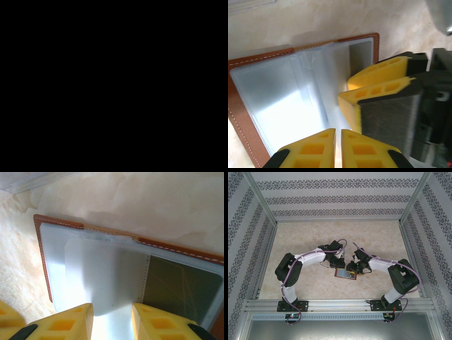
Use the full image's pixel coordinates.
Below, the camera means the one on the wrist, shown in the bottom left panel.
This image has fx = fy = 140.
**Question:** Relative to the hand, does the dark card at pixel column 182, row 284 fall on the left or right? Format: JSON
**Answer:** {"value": "right"}

